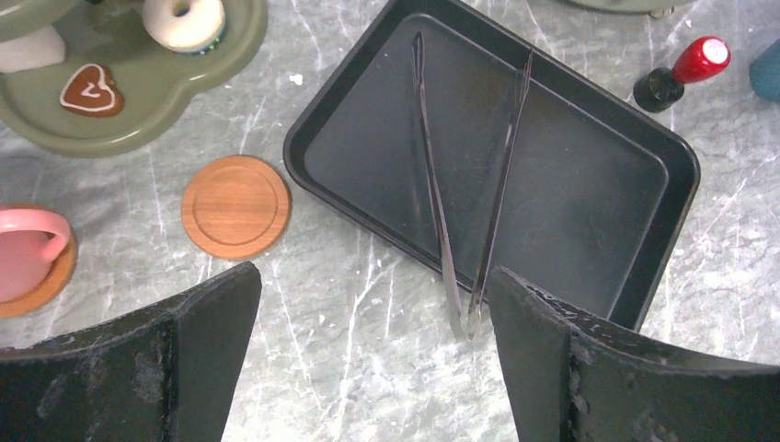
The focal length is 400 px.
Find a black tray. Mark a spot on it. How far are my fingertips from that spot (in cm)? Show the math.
Where the fingertips would meet: at (372, 270), depth ≈ 14.9 cm
Black tray: at (602, 181), depth ≈ 38.6 cm
Forward = object depth - fingertip depth = 38.6 - 14.9 = 23.7 cm
Right of the fingertips ≈ 21.6 cm
Down from the fingertips ≈ -5.8 cm
Total distance = √(forward² + right² + down²) = √(23.7² + 21.6² + (-5.8)²) = 32.6 cm
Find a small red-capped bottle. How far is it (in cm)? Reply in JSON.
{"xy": [705, 57], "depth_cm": 34.0}
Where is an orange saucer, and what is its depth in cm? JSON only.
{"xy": [30, 301], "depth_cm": 30.4}
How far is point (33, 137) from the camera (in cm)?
32.4
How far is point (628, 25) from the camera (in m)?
0.432
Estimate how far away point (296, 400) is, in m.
0.316
